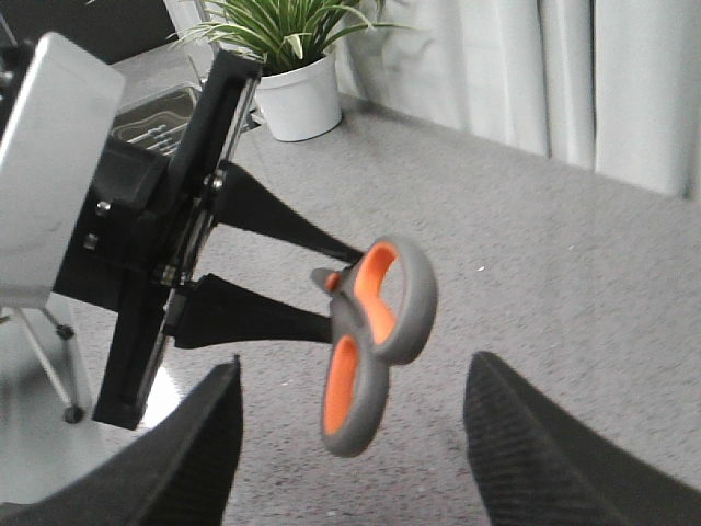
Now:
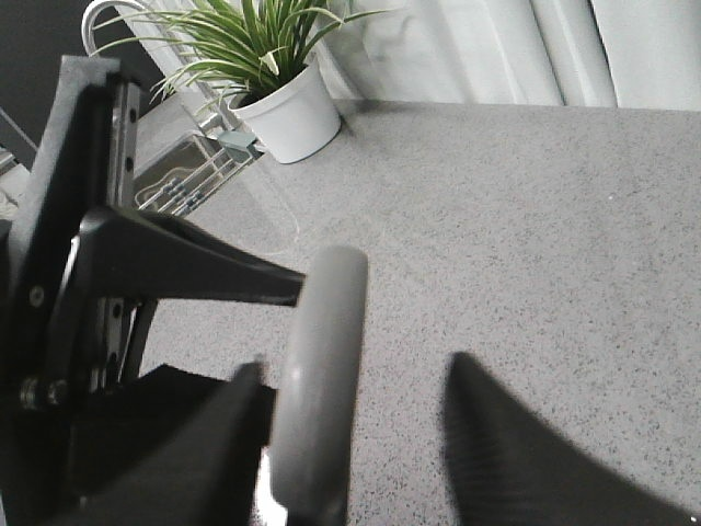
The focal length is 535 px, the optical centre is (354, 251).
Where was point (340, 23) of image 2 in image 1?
[367, 26]
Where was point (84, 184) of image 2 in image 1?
moved
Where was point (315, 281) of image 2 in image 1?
moved
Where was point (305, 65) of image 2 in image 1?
[323, 55]
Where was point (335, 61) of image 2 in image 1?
[351, 59]
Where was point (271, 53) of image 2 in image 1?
[297, 35]
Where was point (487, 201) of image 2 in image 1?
[464, 224]
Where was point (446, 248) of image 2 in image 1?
hidden
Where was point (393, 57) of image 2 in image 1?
[406, 71]
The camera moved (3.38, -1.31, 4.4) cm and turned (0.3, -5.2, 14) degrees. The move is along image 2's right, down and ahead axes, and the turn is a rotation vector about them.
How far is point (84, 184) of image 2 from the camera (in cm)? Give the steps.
Same point in image 1: it moved, so can't triangulate
Depth ≈ 16.0 cm
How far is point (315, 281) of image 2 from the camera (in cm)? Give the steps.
Same point in image 1: it moved, so can't triangulate
Depth ≈ 8.9 cm
